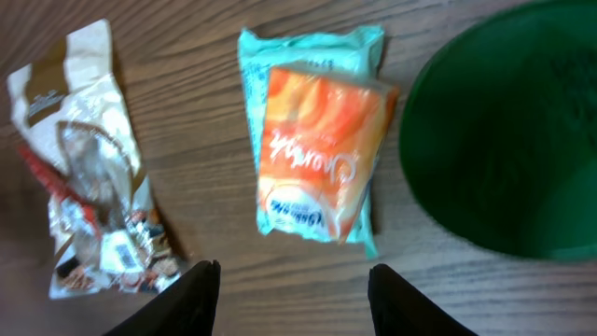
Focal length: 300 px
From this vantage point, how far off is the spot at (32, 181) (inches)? 13.1 in
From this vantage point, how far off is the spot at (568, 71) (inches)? 2.7 in
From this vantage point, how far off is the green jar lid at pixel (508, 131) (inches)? 3.0 in
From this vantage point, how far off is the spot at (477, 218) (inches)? 3.3 in
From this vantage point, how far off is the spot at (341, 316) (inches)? 8.5 in
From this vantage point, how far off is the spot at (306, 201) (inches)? 5.5 in
